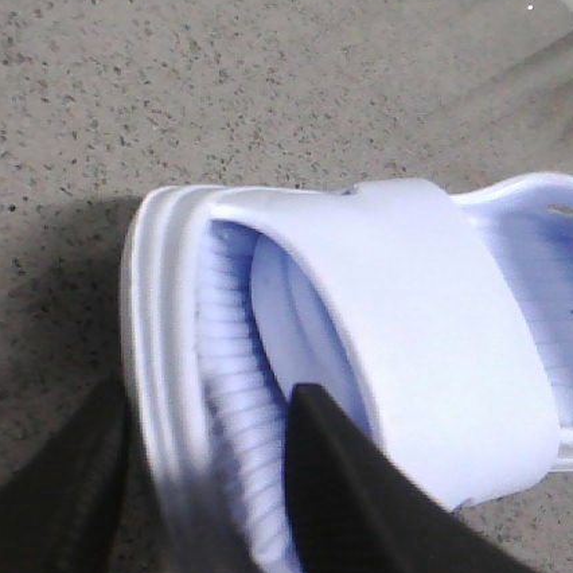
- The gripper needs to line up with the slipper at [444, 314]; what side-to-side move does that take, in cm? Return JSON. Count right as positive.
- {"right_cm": 5.5}
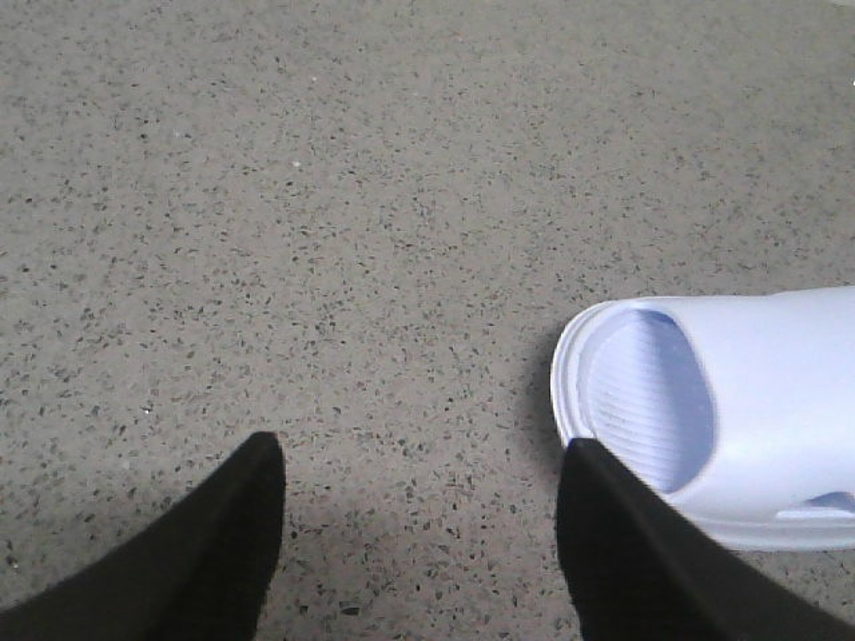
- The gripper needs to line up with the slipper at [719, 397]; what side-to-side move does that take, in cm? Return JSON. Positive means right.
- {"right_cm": 9.8}
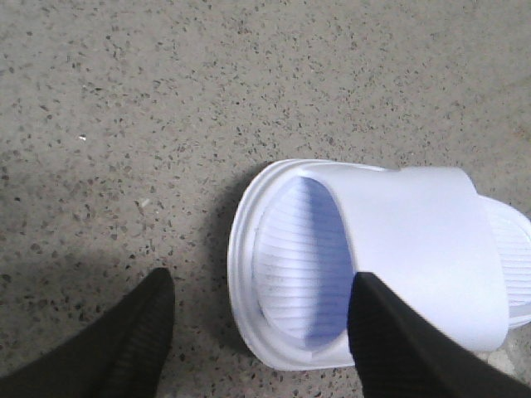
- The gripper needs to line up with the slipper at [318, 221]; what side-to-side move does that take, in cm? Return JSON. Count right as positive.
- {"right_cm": 2.6}
